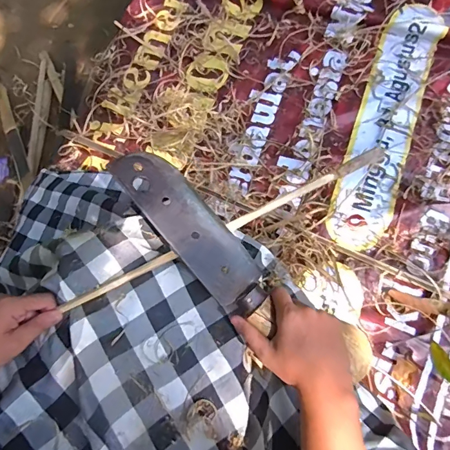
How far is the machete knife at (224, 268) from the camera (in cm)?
46.1
